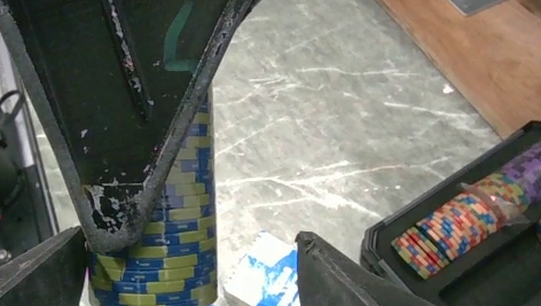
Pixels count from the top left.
Check the photo: how much farther is the point at column 381, row 148 than the point at column 226, row 269?
Answer: 70 mm
whether the point at column 377, row 95 is farther from the viewer than the point at column 154, row 14
Answer: yes
From this vantage point, how far off is the point at column 340, row 162?
Answer: 515 mm
In the actual world, the point at column 303, row 255 is how far from the point at column 226, row 269?
Answer: 332 mm
